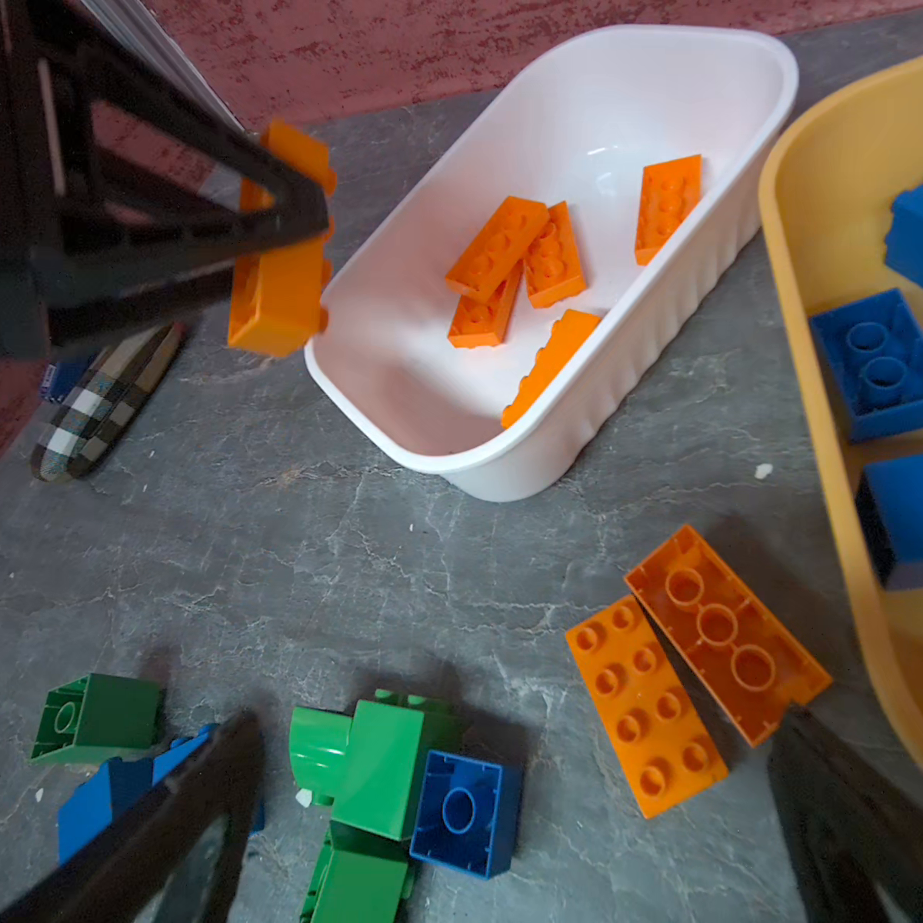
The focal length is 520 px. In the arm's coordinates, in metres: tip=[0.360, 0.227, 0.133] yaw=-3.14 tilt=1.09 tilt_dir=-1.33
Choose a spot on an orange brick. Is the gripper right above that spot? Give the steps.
Orange brick: pixel (274, 311)
Going straight down, the gripper lands at: (634, 770)
Gap right in the picture ≈ -0.068 m
Gap up in the picture ≈ 0.112 m
Picture right, in the arm's axes = (cos(yaw), sin(yaw)) = (cos(-3.14), sin(-3.14)) = (-1.000, -0.002)
Picture up, in the arm's axes = (-sin(yaw), cos(yaw)) = (0.002, -1.000)
Move = gap right · picture right + gap up · picture up = -0.068 · (-1.000, -0.002) + 0.112 · (0.002, -1.000) = (0.068, -0.112) m
Goal = tip + move = (0.360, 0.227) + (0.068, -0.112) = (0.428, 0.115) m
Length of the move = √(0.068² + (-0.112)²) = 0.131 m
Lined up (within 0.02 m)? 0.131 ≥ 0.02, so no
